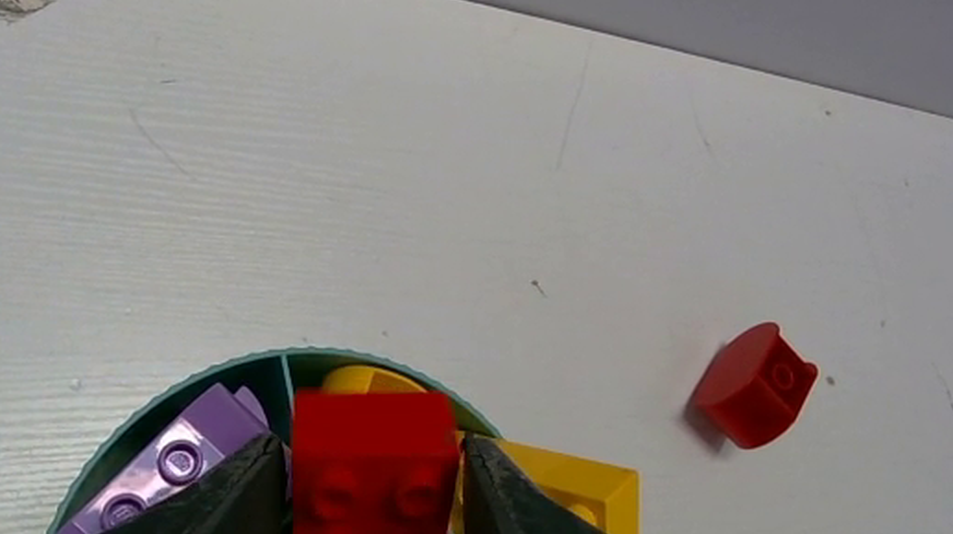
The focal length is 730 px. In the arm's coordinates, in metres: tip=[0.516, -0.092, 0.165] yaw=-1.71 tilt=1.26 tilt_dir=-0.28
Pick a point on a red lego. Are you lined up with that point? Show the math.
Red lego: pixel (376, 457)
Where the gripper would land if lowered straight down: (371, 452)
Gap right in the picture ~ -0.004 m
Gap up in the picture ~ -0.005 m
Picture right, in the arm's axes = (cos(yaw), sin(yaw)) = (cos(-1.71), sin(-1.71)) = (-0.139, -0.990)
Picture up, in the arm's axes = (-sin(yaw), cos(yaw)) = (0.990, -0.139)
Move = gap right * picture right + gap up * picture up = -0.004 * (-0.139, -0.990) + (-0.005) * (0.990, -0.139) = (-0.004, 0.005) m
New position = tip + move = (0.516, -0.092) + (-0.004, 0.005) = (0.512, -0.087) m
Length of the move = sqrt((-0.004)**2 + 0.005**2) = 0.006 m
Lined up (within 0.02 m)? 0.006 < 0.02, so yes
